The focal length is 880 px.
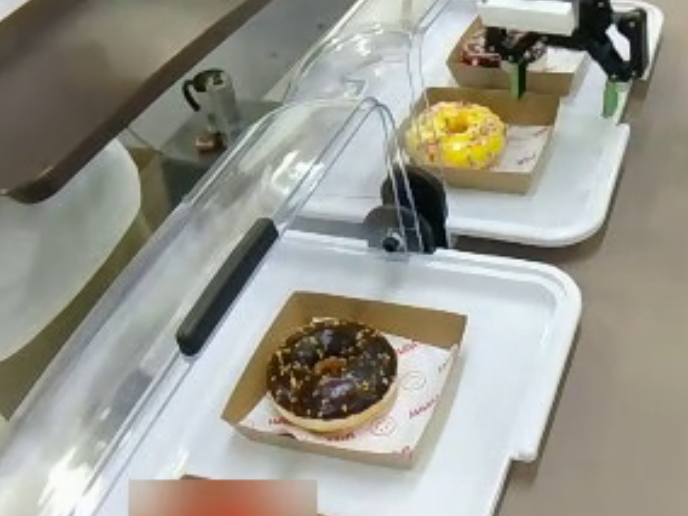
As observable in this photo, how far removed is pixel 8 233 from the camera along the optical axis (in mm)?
768

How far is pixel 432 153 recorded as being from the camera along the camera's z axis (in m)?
0.806

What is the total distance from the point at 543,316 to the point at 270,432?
0.735ft

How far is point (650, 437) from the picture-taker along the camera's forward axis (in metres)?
0.573

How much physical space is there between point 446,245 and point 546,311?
0.107m

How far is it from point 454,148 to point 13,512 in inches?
19.34

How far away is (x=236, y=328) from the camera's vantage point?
67.8 centimetres

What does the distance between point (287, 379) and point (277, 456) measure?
5.9 cm

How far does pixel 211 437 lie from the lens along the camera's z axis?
1.963ft

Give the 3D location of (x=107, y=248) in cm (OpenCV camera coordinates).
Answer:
(-24.3, -1.1, 88.2)

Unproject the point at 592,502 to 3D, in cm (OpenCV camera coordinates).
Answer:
(15.8, 15.9, 53.8)

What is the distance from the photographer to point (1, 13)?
27.79 inches

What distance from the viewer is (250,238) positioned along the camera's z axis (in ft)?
1.623

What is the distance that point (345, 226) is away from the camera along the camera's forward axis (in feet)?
2.528

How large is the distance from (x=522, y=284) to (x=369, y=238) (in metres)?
0.132

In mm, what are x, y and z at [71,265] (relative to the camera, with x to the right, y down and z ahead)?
(-268, 6, 837)

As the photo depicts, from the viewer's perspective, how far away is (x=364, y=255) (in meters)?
0.719

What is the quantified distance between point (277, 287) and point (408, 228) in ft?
0.377
